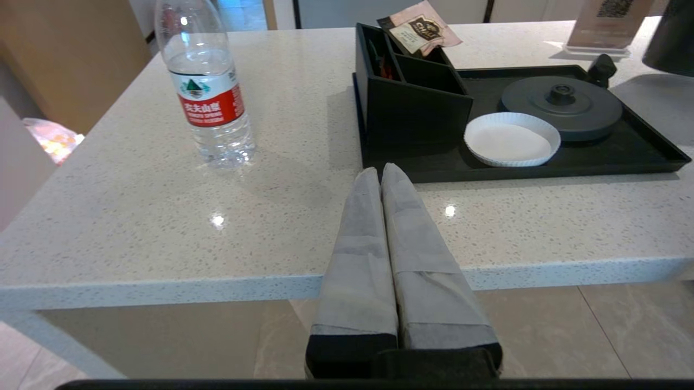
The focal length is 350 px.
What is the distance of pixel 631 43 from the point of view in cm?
59.9

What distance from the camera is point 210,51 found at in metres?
0.319

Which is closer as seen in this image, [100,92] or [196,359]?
[196,359]

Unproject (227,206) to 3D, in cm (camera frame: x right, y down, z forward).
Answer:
(-12.3, 0.5, 36.7)

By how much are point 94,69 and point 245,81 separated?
7.142ft

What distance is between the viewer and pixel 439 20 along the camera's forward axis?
49.9 centimetres

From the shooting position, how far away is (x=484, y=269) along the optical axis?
1.010ft

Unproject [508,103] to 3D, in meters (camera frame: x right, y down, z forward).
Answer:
(0.215, -0.129, 0.465)

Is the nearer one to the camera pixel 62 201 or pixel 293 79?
pixel 62 201

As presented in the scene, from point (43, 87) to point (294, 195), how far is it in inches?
81.85

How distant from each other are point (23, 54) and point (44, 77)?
5.11 inches

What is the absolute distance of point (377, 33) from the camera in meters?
0.482

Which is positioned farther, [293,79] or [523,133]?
[293,79]

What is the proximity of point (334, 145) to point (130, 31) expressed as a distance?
290.1 centimetres

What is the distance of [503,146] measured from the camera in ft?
1.360

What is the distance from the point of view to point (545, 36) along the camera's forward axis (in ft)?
2.204

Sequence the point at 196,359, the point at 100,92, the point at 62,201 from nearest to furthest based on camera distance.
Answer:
the point at 62,201 < the point at 196,359 < the point at 100,92

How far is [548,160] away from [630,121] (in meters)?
0.144

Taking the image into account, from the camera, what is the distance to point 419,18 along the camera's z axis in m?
0.499

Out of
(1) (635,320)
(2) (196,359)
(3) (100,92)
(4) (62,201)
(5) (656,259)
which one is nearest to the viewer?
(5) (656,259)

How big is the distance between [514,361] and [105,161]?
1.183 meters

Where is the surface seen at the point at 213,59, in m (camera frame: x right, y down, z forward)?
(-0.122, -0.130, 0.323)

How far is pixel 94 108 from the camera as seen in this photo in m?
2.119
